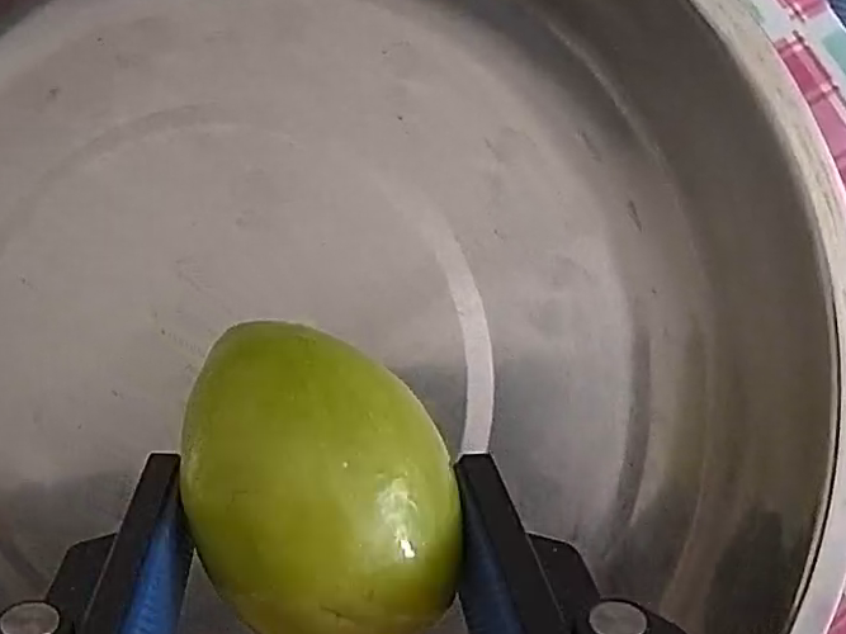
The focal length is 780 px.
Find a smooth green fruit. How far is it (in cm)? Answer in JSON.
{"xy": [318, 490], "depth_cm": 9.8}
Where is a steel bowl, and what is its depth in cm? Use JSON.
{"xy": [362, 66], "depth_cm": 15.4}
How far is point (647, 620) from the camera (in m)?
0.075
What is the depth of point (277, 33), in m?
0.159
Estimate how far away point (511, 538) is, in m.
0.094
